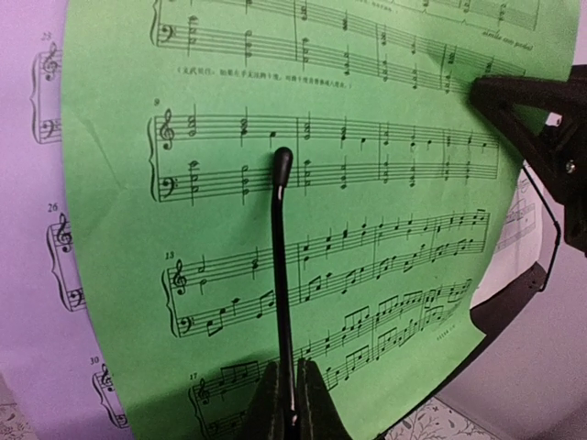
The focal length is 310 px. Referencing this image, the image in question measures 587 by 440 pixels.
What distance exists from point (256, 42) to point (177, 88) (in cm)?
2.9

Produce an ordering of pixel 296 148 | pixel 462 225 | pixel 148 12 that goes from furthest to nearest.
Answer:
pixel 462 225 → pixel 296 148 → pixel 148 12

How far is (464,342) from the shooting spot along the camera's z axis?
16.9 cm

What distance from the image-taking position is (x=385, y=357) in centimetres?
14.3

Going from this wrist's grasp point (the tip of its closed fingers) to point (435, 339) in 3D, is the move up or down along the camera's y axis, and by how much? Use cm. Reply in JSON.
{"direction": "down", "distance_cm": 2.3}

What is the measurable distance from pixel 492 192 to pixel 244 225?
15.0 cm

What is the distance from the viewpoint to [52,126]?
0.203 feet

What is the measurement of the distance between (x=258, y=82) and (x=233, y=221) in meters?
0.043

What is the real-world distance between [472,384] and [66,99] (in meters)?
0.792

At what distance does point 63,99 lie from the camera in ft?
0.204

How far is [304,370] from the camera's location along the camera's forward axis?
0.270 ft

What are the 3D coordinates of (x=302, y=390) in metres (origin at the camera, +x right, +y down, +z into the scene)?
(0.003, 0.046, 0.074)

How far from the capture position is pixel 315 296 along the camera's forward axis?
0.376ft

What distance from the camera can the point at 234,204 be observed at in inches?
3.59

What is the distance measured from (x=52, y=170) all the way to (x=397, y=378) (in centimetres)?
16.9

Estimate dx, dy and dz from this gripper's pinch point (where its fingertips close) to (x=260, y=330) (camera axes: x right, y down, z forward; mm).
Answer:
(-11, -13, 8)

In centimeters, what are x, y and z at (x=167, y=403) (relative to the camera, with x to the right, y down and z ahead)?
(-4.1, 6.2, 8.5)

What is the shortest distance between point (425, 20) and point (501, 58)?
4.0 cm

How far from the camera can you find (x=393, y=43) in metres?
0.114

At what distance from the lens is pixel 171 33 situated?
7.3 centimetres

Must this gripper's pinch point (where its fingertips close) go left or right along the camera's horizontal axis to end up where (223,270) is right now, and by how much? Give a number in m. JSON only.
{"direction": "left", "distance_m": 0.021}

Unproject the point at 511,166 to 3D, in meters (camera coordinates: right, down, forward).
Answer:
(0.133, -0.030, 0.155)

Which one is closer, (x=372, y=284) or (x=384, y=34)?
(x=384, y=34)

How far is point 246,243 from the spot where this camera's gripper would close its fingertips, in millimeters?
46

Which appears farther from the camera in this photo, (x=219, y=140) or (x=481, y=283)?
(x=481, y=283)

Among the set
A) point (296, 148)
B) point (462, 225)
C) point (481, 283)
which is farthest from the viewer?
point (481, 283)

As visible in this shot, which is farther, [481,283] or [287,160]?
[481,283]
